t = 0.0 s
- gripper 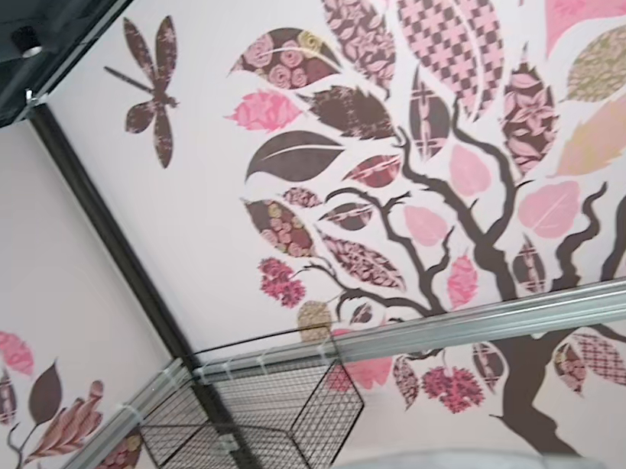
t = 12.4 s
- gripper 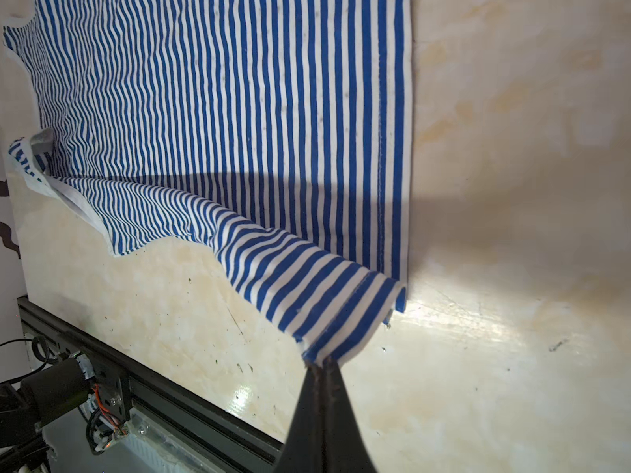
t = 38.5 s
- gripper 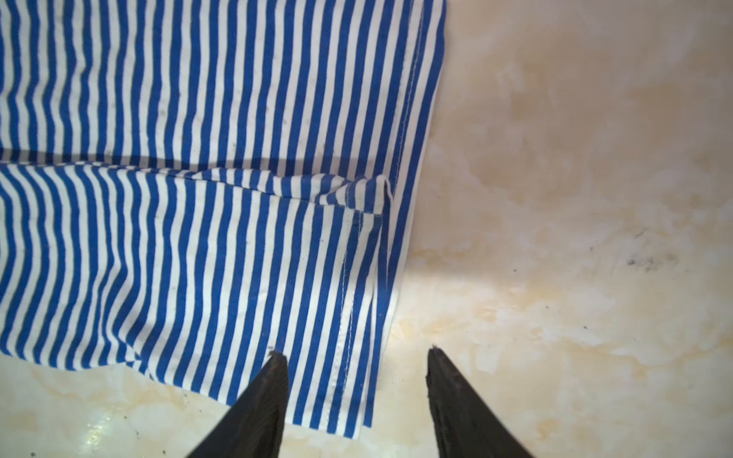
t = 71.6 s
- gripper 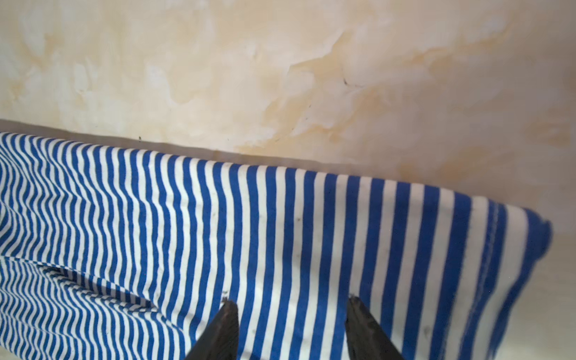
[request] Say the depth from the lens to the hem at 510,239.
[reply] ~0.087 m
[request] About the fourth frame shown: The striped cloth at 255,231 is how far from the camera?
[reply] ~0.128 m
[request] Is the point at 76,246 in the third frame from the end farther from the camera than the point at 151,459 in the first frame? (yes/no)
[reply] no
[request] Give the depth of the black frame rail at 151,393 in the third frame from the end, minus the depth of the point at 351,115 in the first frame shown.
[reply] -0.282 m
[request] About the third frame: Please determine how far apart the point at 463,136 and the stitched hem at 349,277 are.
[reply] ~0.092 m
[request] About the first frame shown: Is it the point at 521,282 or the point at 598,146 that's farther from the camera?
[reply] the point at 521,282
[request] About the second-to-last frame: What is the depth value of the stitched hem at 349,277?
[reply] ~0.142 m
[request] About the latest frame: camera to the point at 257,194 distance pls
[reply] ~0.123 m
